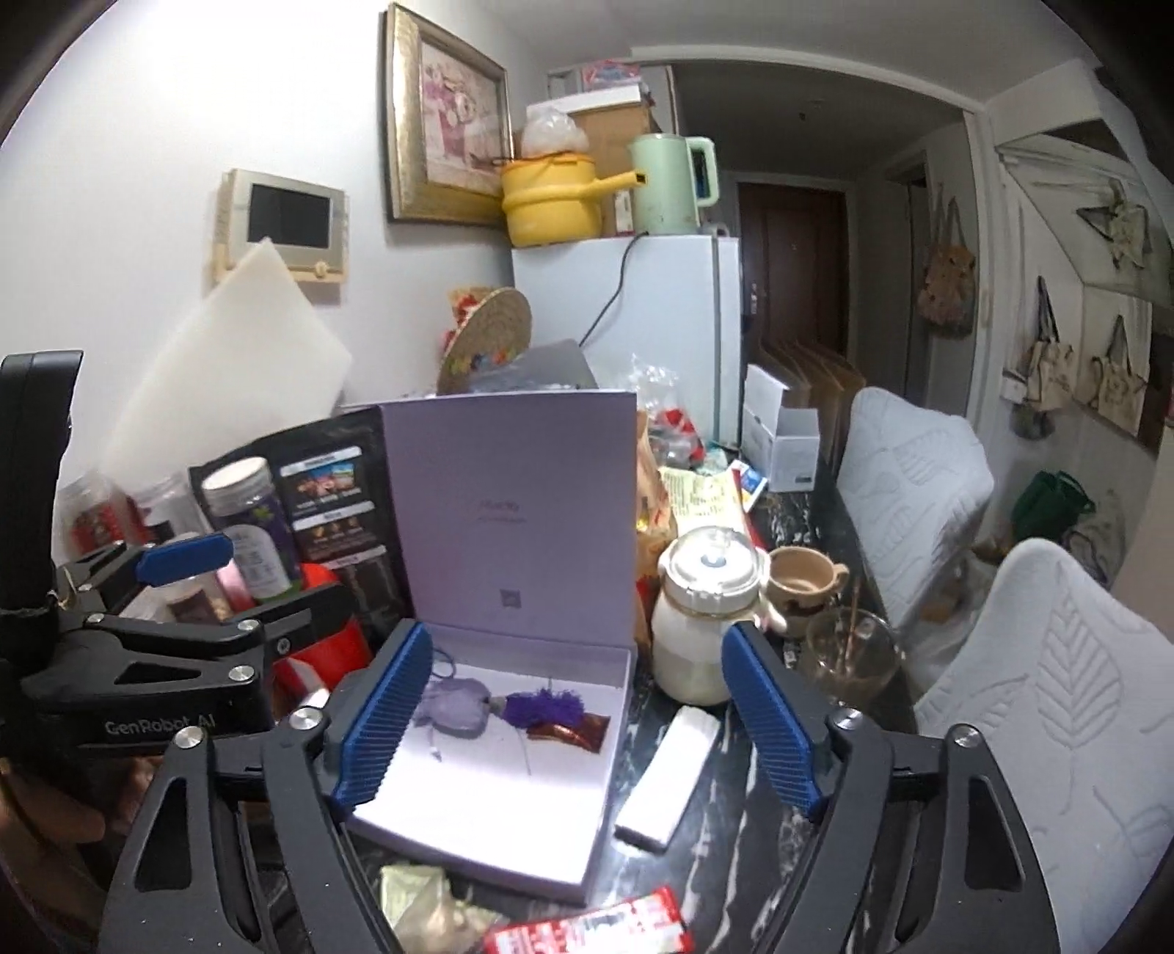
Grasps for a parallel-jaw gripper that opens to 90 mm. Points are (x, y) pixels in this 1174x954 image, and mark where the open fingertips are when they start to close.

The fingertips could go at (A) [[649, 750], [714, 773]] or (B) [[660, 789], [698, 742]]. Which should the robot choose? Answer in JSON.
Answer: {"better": "A", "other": "too_narrow"}

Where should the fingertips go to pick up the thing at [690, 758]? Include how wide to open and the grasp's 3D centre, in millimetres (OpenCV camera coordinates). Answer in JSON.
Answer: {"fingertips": [[651, 751], [710, 779]], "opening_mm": 58, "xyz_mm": [86, 223, 327]}

